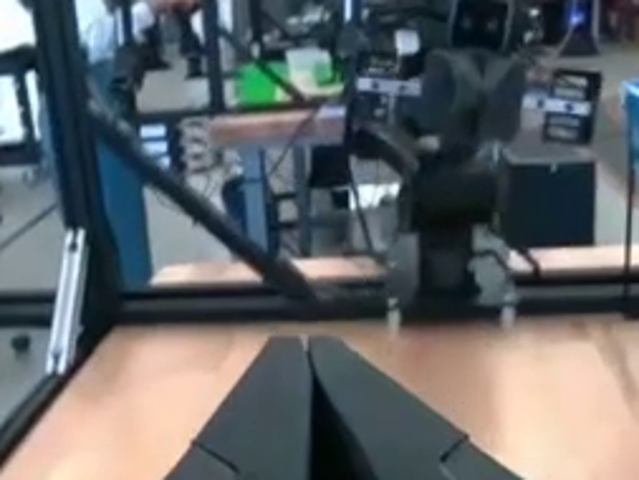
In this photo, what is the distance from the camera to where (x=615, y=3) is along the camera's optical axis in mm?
5007

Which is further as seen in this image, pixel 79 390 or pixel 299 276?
pixel 299 276

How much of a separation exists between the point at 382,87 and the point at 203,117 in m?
1.670

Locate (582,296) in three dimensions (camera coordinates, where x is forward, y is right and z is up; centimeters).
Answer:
(81.8, 25.1, -5.5)

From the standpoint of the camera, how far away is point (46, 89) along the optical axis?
0.789 metres

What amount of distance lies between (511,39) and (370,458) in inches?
24.85

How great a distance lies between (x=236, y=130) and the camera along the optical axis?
7.141 feet

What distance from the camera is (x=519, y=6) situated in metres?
0.677

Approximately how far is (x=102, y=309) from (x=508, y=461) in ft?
1.560

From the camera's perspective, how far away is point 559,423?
2.053 ft

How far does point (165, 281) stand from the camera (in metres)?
0.986

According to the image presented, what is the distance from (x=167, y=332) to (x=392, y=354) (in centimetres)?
24.4

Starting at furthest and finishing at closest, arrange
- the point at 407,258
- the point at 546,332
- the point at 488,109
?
1. the point at 407,258
2. the point at 546,332
3. the point at 488,109

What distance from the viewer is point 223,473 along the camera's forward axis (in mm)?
66

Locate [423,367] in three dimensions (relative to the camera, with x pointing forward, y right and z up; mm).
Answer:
(730, 88, -112)

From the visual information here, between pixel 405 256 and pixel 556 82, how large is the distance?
26.9 cm

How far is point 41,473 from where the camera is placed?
0.600 meters

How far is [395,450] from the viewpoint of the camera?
0.077 m

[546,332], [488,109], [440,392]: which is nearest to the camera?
[488,109]

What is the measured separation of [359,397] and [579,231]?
246.7 cm

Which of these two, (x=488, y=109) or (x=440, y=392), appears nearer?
(x=488, y=109)

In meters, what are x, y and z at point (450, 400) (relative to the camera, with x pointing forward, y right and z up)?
(0.668, 0.103, -0.128)
